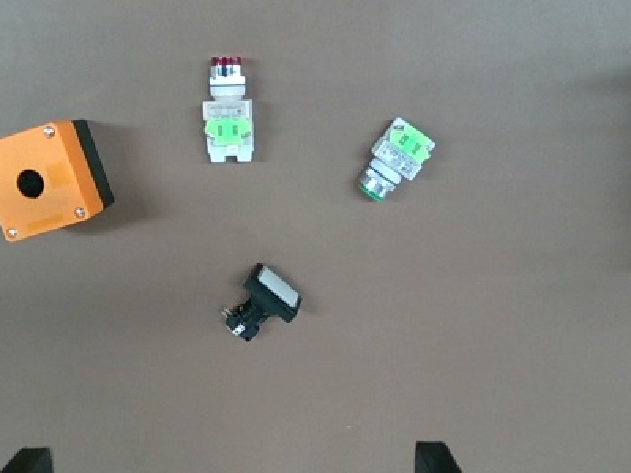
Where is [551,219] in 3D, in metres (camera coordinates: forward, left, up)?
(0.524, -0.197, 0.014)

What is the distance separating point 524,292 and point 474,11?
0.24 metres

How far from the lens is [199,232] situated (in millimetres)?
522

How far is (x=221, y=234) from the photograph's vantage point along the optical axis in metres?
0.52

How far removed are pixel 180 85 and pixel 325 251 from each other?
184 mm

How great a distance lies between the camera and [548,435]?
1.888ft

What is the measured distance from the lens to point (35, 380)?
21.89 inches

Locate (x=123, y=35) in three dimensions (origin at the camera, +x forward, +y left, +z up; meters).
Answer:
(0.481, 0.155, 0.162)

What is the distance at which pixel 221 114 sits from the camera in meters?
0.47

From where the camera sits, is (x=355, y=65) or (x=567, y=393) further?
(x=567, y=393)

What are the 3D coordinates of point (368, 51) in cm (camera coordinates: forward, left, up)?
(48.7, -4.1, 14.8)

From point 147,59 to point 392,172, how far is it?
0.713 feet

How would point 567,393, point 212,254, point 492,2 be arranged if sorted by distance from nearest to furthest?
1. point 492,2
2. point 212,254
3. point 567,393

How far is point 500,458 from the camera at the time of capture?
1.905 ft

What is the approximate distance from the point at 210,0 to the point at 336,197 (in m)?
0.19

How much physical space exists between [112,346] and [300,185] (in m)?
0.23

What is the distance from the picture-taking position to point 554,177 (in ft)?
1.69

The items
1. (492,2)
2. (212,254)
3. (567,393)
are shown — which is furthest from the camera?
(567,393)

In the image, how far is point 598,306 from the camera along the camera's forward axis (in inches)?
21.43

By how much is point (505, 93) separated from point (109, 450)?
479 mm

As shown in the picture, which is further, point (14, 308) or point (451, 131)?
point (14, 308)

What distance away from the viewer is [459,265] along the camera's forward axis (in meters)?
0.53

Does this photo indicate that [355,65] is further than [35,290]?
No
